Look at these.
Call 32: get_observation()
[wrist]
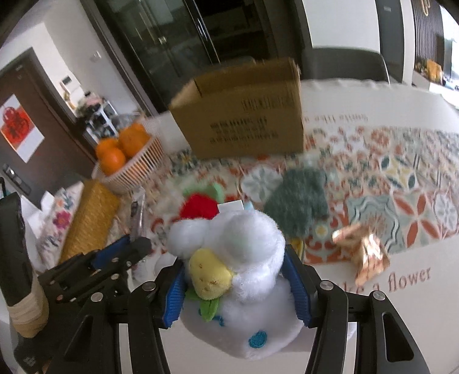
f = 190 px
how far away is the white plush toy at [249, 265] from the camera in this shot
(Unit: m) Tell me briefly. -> About 0.080 meters from the camera.
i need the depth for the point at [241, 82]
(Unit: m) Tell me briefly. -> The camera is 0.378 meters from the point at [241, 82].
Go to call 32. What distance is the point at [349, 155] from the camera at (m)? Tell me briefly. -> Approximately 0.304 meters.
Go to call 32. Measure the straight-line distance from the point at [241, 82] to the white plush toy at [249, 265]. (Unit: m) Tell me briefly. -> approx 0.404 meters
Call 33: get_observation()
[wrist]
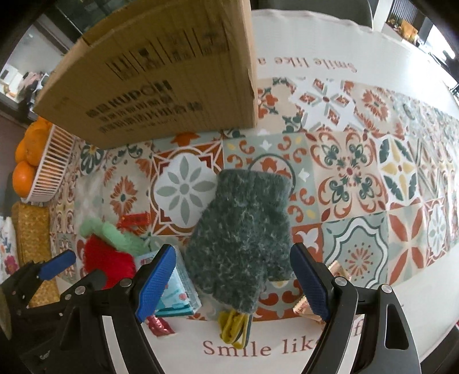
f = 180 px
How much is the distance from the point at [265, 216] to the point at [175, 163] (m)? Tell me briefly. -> roughly 0.118 meters
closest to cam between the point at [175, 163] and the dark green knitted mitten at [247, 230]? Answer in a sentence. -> The nearer one is the dark green knitted mitten at [247, 230].
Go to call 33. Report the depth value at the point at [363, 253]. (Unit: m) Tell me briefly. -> Depth: 0.145 meters.
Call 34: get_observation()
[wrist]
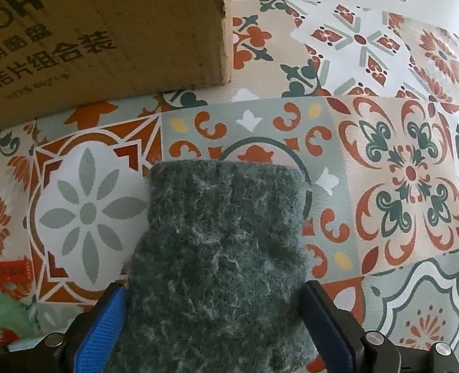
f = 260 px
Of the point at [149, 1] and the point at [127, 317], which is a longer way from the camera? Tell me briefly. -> My answer is the point at [127, 317].
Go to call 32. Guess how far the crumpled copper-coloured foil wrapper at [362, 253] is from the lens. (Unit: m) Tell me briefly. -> Estimated at 0.174 meters.
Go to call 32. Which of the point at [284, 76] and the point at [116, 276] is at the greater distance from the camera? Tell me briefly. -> The point at [284, 76] is the more distant one.
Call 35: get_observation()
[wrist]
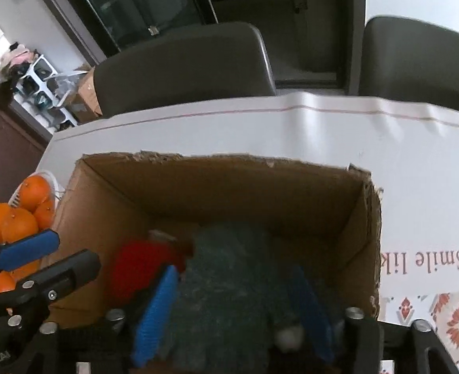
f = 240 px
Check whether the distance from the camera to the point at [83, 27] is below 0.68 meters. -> No
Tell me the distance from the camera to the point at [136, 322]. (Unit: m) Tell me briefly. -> 0.071 meters or so.
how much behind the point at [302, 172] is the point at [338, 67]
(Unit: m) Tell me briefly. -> Around 1.184 meters, I think.
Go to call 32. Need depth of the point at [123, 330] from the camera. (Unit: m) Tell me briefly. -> Looks like 0.229 meters.
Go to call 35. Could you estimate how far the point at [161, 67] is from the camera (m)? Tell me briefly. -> The camera is 0.389 meters from the point at [161, 67].
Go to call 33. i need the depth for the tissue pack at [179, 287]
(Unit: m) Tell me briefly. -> It's about 0.143 meters away.
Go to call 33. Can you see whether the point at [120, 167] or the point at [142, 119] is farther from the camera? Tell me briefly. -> The point at [120, 167] sits farther back.
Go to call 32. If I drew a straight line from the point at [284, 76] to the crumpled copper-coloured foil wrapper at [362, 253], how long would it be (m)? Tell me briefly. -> About 0.361 meters.
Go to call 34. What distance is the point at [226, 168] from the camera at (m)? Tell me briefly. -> 0.120 meters.
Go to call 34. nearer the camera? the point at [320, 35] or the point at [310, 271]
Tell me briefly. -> The point at [310, 271] is closest.
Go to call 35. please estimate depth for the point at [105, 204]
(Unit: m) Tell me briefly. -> Somewhere near 0.223 meters.
